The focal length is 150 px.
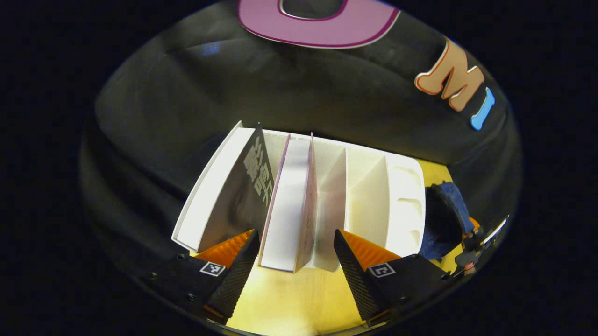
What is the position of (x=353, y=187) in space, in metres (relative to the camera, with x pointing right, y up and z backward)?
(0.137, -0.049, -0.359)

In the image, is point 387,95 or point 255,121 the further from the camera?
point 255,121

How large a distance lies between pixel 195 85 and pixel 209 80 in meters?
0.038

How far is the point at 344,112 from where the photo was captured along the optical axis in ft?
1.206

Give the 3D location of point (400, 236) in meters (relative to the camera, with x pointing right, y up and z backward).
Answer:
(0.169, -0.125, -0.187)

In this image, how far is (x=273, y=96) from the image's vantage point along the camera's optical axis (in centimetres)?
32.6

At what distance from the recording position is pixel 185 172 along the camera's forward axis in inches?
15.76

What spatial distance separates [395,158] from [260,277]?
1.291 feet

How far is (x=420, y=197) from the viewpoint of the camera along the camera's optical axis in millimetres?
219

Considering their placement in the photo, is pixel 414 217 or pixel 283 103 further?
pixel 283 103

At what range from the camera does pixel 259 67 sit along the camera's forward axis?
23.9cm

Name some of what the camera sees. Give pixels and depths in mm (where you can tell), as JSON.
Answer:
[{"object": "white bookshelf", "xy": [364, 196], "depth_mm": 319}, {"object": "pale book", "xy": [292, 205]}]

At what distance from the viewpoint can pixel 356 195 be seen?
35.7 centimetres

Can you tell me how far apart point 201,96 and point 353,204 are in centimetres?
50.1

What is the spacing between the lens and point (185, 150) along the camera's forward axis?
352 millimetres

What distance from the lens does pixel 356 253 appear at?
92 mm

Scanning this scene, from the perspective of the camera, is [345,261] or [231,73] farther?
[231,73]

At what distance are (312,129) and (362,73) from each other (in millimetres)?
254
